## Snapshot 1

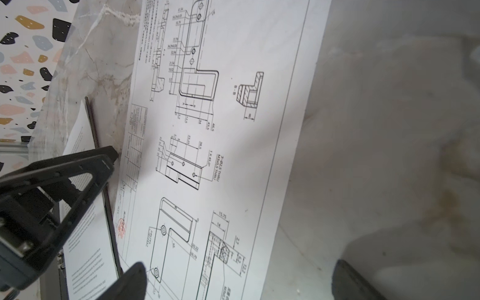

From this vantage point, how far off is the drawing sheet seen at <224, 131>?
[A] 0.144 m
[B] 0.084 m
[A] 0.144 m
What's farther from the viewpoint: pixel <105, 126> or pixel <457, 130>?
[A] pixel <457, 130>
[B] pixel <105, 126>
[B] pixel <105, 126>
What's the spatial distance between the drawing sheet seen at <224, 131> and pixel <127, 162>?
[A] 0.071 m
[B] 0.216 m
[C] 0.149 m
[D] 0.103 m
[C] 0.149 m
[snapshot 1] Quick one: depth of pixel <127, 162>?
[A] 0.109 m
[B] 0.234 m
[B] 0.234 m
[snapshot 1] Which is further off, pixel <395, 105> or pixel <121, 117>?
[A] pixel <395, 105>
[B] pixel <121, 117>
[B] pixel <121, 117>
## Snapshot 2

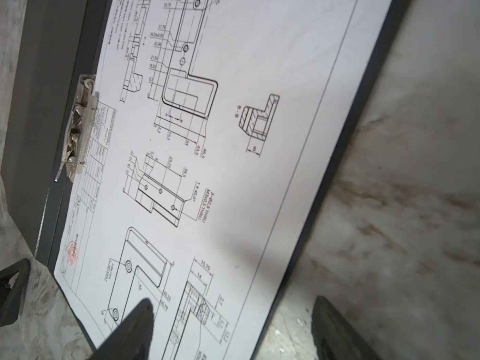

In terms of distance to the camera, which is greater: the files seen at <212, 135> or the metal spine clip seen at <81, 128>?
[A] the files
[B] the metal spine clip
[B] the metal spine clip
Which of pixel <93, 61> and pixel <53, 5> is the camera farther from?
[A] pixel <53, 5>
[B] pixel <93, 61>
[A] pixel <53, 5>
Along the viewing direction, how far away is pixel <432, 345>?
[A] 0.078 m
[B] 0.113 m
[A] 0.078 m
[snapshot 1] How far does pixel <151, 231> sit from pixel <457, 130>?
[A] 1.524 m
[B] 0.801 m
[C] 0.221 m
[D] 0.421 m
[C] 0.221 m
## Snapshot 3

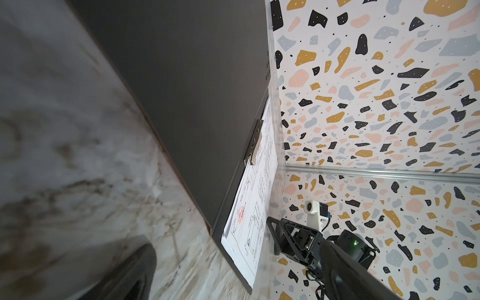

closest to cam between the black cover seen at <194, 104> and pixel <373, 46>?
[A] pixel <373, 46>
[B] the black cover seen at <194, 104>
[B] the black cover seen at <194, 104>
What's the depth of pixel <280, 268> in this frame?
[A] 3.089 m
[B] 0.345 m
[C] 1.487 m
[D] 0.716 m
[D] 0.716 m
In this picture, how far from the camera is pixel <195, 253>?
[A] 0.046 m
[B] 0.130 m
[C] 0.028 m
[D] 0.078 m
[B] 0.130 m
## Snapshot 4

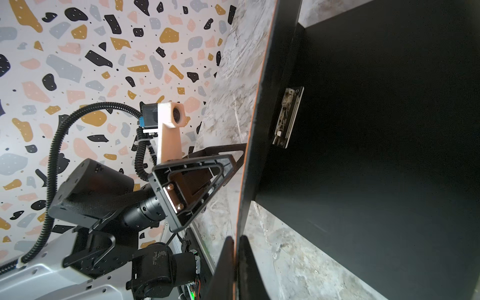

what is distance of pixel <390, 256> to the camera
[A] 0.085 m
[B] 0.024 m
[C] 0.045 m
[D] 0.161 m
[D] 0.161 m
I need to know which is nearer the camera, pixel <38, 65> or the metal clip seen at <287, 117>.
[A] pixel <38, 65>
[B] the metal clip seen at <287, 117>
[B] the metal clip seen at <287, 117>
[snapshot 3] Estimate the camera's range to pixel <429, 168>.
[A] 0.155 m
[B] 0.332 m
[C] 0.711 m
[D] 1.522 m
[C] 0.711 m
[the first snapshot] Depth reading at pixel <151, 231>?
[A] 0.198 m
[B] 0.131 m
[A] 0.198 m
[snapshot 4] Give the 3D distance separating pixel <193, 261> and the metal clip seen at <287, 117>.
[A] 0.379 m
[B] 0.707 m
[A] 0.379 m
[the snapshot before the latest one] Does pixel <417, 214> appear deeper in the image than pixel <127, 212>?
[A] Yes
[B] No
[A] Yes
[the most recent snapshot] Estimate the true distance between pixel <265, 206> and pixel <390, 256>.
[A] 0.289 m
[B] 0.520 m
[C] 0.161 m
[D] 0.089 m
[C] 0.161 m
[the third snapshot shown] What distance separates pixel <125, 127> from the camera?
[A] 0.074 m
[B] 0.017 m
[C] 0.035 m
[A] 0.074 m
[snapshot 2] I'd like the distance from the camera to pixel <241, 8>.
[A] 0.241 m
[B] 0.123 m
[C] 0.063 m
[B] 0.123 m
